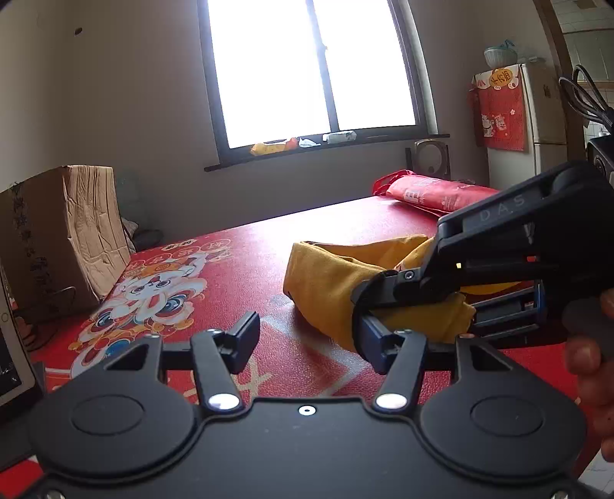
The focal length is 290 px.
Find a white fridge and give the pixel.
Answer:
[537,115]

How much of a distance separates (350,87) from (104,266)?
5.765ft

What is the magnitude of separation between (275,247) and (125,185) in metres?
1.122

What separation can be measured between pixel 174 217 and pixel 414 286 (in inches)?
60.25

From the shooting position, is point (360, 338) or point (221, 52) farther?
point (221, 52)

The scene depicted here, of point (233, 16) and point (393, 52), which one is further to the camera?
point (393, 52)

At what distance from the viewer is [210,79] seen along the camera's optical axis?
1.362 m

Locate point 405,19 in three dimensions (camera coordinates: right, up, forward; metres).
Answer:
(0.736, 1.726, 1.523)

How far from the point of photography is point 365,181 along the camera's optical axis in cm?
169.8

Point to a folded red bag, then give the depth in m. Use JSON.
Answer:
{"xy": [434, 192], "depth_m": 0.527}

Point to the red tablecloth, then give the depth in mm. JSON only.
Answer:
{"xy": [238, 261], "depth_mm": 510}

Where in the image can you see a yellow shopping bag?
(326, 273)

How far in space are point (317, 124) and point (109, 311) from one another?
1.606m

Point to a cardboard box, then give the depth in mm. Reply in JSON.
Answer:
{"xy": [69, 230], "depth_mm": 347}

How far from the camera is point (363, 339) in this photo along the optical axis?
12.8 centimetres

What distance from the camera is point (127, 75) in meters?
1.166

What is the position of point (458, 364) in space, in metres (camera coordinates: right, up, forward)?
(0.048, -0.036, 0.076)

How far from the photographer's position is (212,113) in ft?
4.649

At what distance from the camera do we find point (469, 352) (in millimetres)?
81

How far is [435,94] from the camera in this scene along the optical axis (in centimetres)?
165.6

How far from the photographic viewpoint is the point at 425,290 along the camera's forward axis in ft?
0.435
